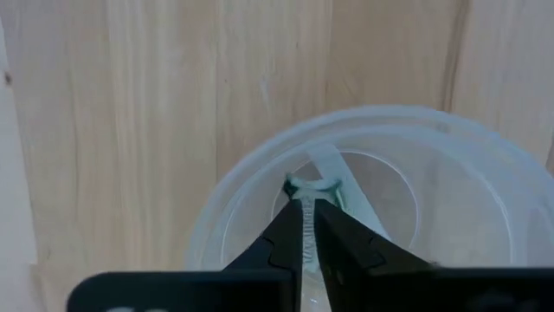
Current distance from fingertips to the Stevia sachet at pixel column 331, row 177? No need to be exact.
Roughly 2 centimeters.
